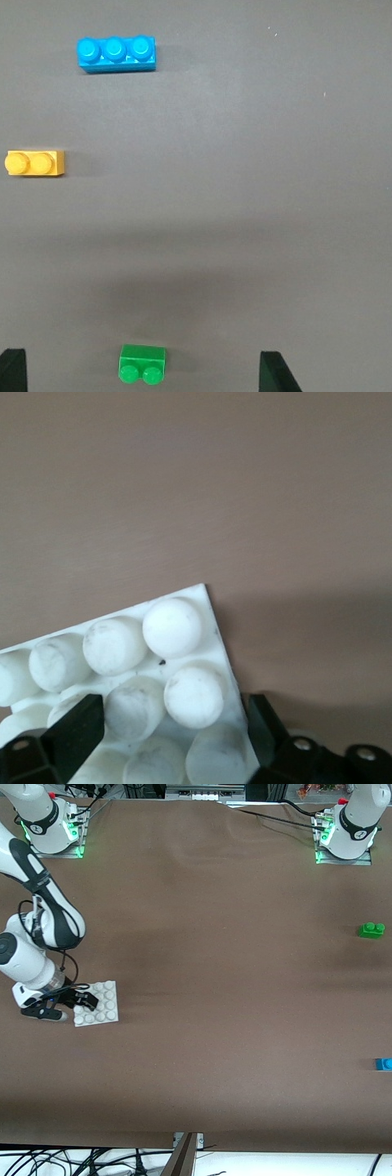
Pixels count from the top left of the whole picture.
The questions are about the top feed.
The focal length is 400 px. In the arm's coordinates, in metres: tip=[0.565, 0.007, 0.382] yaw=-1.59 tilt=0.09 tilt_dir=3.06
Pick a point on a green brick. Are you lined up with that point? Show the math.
Green brick: pixel (144, 364)
Going straight down, the gripper lands at: (164, 205)
Offset right in the image ≈ -0.032 m
Offset up in the image ≈ -0.215 m
Image right, in the arm's axes = (cos(yaw), sin(yaw)) = (cos(-1.59), sin(-1.59)) = (-0.019, -1.000)
Image up, in the arm's axes = (-sin(yaw), cos(yaw)) = (1.000, -0.019)
Move = offset right × image right + offset up × image up = -0.032 × (-0.019, -1.000) + (-0.215) × (1.000, -0.019) = (-0.214, 0.036) m
Target = tip + move = (0.565, 0.007) + (-0.214, 0.036) = (0.351, 0.043) m
Length of the move = √((-0.214)² + 0.036²) = 0.217 m
Lined up (within 0.02 m)? 0.217 ≥ 0.02, so no
